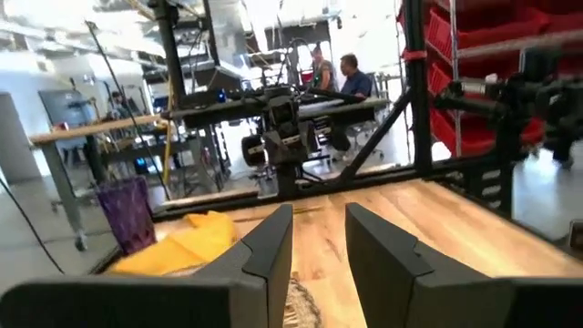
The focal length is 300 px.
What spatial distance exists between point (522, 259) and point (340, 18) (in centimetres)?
484.8

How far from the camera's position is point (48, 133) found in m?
2.383

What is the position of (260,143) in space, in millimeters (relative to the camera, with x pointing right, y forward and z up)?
(-68, 589, 46)

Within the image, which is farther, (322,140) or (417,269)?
(322,140)

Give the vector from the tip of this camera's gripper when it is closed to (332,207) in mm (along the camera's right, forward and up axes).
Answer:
(77, 567, -73)

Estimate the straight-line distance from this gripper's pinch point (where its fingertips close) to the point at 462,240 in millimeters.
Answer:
443

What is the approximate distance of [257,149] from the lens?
591mm

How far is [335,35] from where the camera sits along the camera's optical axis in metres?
4.620

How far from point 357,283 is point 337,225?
0.504 m

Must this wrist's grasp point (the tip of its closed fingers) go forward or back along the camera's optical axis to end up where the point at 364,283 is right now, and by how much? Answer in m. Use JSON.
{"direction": "back", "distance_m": 0.025}

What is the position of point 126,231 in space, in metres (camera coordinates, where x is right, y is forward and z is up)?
(-0.311, 0.543, -0.120)

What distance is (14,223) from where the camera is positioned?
11.377 ft

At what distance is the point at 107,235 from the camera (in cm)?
276.0

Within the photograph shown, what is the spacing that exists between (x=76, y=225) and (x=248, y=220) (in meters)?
2.727

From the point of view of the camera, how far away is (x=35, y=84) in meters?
3.878

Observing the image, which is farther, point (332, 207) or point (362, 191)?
point (362, 191)

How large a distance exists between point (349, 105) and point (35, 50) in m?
4.810

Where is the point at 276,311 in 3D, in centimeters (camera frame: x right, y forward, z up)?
(-0.4, 6.9, -3.4)

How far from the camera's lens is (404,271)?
61 mm

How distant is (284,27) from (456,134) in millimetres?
3404

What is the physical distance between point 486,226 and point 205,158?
8.874 ft

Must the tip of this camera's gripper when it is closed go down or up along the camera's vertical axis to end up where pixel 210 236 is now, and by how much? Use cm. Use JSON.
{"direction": "down", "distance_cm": 11.2}

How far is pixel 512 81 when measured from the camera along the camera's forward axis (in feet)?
2.410

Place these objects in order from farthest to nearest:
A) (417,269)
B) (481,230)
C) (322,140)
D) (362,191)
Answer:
(362,191) > (322,140) > (481,230) > (417,269)

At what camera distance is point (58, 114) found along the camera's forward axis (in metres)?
3.738

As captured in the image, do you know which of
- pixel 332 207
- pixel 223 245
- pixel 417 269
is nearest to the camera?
pixel 417 269
